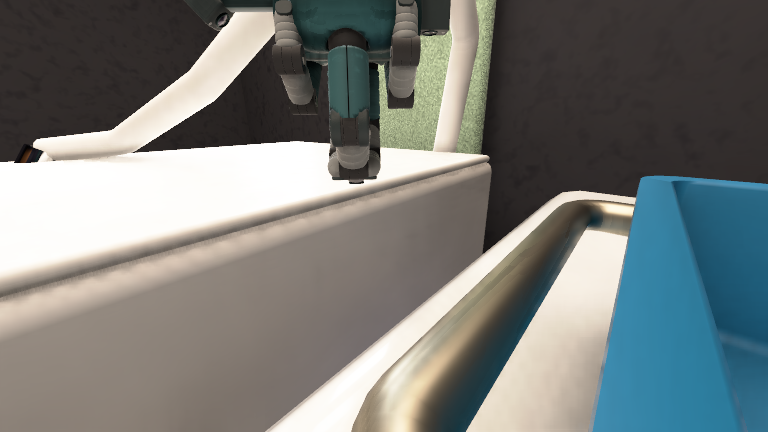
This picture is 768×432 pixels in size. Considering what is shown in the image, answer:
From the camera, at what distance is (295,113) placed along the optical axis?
19.9 cm

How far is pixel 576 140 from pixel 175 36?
2.666 metres

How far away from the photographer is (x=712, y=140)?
0.747 meters

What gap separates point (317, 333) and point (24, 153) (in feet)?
3.207

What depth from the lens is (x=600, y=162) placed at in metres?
0.917

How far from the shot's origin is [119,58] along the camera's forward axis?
6.127 feet

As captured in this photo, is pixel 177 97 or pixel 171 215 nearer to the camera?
pixel 171 215

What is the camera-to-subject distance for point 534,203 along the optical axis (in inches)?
42.65

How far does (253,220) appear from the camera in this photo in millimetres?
318

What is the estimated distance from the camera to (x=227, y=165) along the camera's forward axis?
65.6 cm

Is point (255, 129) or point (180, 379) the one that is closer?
point (180, 379)

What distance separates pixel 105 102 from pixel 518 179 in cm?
257.5

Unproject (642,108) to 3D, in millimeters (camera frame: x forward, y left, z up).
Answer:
(820, -758, 315)

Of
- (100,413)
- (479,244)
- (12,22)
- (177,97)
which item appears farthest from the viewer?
(12,22)

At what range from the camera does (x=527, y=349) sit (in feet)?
0.386

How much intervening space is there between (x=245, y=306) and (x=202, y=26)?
2.714 m

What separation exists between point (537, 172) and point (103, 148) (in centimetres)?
138.1

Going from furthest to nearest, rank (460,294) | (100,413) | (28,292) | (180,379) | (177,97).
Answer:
(177,97)
(180,379)
(100,413)
(28,292)
(460,294)

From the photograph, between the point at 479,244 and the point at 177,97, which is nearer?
the point at 177,97

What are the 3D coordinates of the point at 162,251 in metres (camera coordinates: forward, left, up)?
(0.263, 0.208, -0.033)

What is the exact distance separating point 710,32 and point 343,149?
1083 mm

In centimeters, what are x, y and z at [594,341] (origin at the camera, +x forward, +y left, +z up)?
(12.1, -9.1, -5.4)

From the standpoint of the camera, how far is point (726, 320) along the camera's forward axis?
10.2 cm
